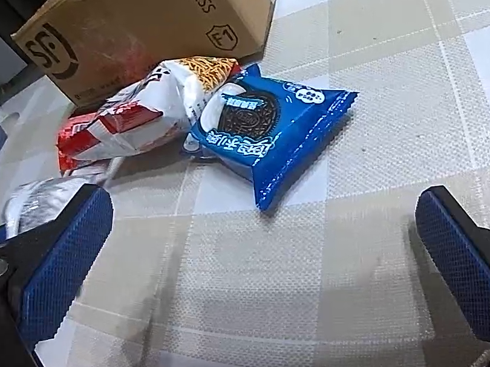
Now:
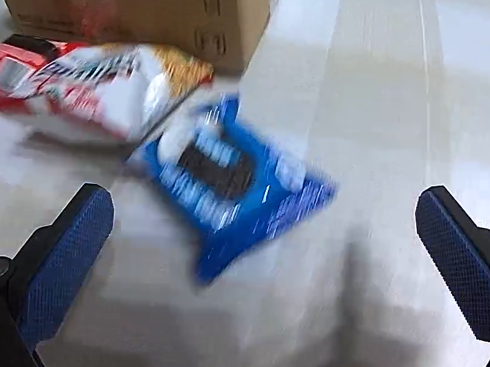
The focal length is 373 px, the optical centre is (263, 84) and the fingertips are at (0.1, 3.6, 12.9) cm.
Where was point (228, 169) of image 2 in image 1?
[256, 112]
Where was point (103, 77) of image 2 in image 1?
[140, 88]
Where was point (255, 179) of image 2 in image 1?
[281, 108]
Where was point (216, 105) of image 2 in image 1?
[239, 75]
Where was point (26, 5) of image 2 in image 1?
[78, 84]
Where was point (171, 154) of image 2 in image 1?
[211, 123]
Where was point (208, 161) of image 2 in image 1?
[239, 114]
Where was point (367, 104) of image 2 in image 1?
[371, 25]
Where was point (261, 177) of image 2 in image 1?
[285, 104]
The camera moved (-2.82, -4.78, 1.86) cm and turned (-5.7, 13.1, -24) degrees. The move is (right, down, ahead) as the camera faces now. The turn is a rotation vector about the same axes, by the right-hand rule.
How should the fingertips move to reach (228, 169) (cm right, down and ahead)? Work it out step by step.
In image 1: (256, 112)
Lens distortion: small
With the camera's turn undone = (256, 112) rotated by (5.7, -13.1, 24) degrees = (168, 53)
Parallax in y = 53 - 169 = -116 px
Pixels from centre = 53 - 84 = -31 px
Depth = (focal length * move down - pixels from centre * move ahead) / parallax = (373 * (-4.78) - (-31) * 1.86) / (-116) = (-1782.94 - (-57.66)) / (-116) = -1725.28 / (-116) = 14.9 cm
Right of the camera = (x - centre x) * depth / focal length = (228 - 263) * 14.9 / 373 = -1.4 cm
Down from the camera = (y - centre y) * depth / focal length = (169 - 84) * 14.9 / 373 = 3.4 cm
Offset = (right, down, depth) - fingertips = (-1.4, 3.4, 14.9) - (0.1, 3.6, 12.9) = (-1.5, -0.2, 2.0) cm
Between the fingers? no
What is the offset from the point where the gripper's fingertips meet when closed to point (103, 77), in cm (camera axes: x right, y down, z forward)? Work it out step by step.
In image 1: (140, 88)
Lens distortion: large, but it has little effect on this depth
With the camera's turn undone = (140, 88) rotated by (5.7, -13.1, 24) degrees = (55, -26)
Parallax in y = -26 - 77 = -103 px
Pixels from centre = -26 - 84 = -110 px
Depth = (focal length * move down - pixels from centre * move ahead) / parallax = (373 * (-4.78) - (-110) * 1.86) / (-103) = (-1782.94 - (-204.6)) / (-103) = -1578.34 / (-103) = 15.3 cm
Right of the camera: about -7.0 cm
Down from the camera: about -0.3 cm
Offset = (right, down, depth) - fingertips = (-7.0, -0.3, 15.3) - (0.1, 3.6, 12.9) = (-7.1, -3.9, 2.4) cm
Between the fingers? no
